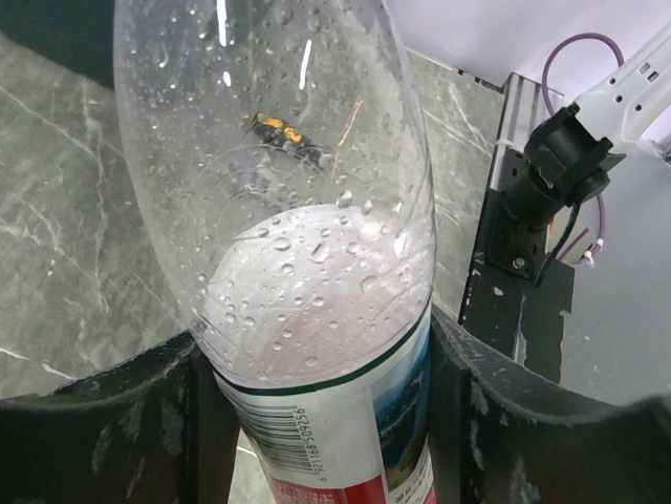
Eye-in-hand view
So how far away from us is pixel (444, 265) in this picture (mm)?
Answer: 492mm.
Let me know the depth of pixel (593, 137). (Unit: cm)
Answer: The camera is 41.8cm from pixel (593, 137).
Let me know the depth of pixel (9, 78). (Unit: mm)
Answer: That's 488mm.
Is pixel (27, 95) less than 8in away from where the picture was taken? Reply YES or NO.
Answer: NO
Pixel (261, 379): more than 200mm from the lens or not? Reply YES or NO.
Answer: NO
